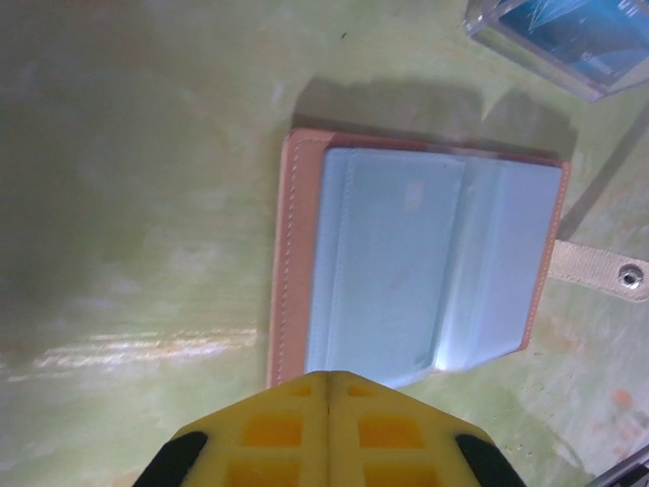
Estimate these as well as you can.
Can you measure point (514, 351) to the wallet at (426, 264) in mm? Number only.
98
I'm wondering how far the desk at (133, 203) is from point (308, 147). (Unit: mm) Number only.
53
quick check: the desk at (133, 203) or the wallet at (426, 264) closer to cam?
desk
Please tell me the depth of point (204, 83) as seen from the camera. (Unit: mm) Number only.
106
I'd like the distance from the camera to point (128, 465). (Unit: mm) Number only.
123
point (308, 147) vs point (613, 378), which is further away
point (613, 378)
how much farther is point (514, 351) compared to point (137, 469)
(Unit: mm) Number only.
87
